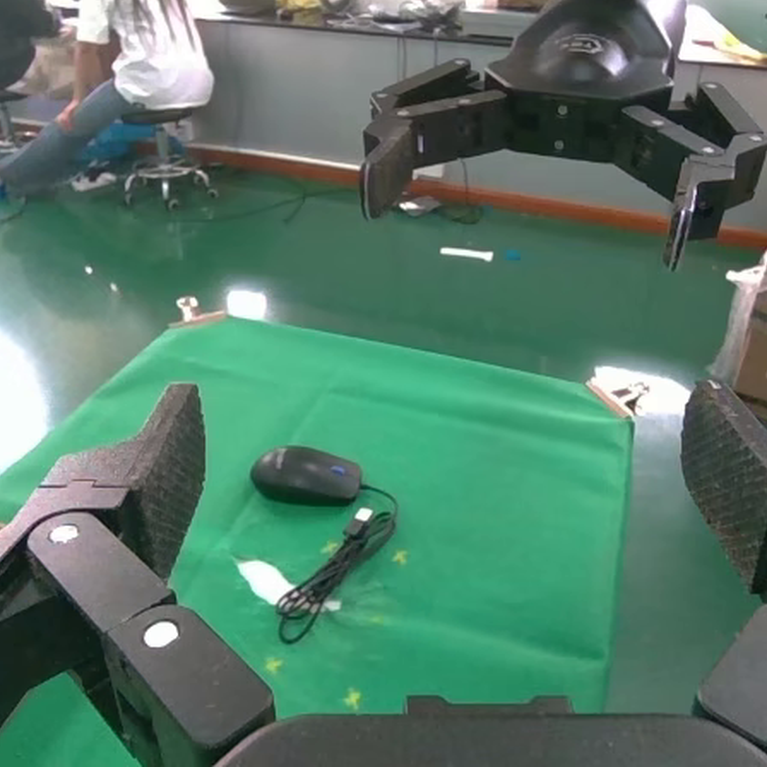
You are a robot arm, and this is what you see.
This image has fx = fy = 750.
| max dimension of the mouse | 103 mm. |
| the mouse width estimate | 56 mm. |
